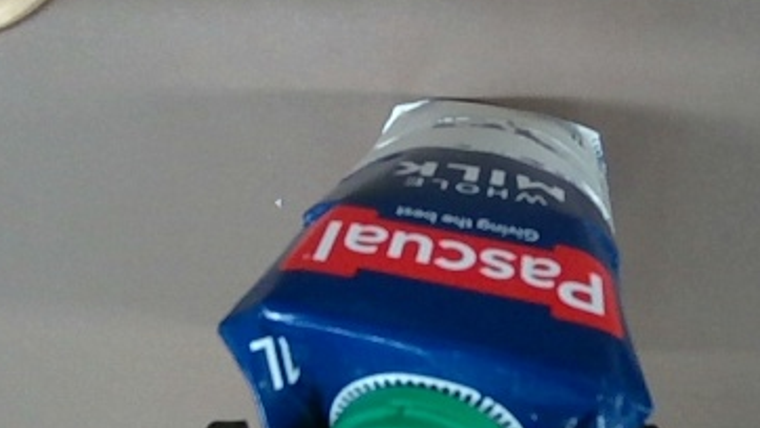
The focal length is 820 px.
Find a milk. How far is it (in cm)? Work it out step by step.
Location: (456, 296)
Edges: (257, 400), (642, 376)
Apparent size = √((642 − 257)² + (400 − 376)²) = 386 px
Physical size ≈ 5.9 cm
Distance from the camera = focal length × physical size / apparent size = 820 × 5.9 / 386 = 12.5 cm
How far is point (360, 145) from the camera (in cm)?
30.2
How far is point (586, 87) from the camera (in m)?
0.29
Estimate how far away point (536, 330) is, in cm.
12.7
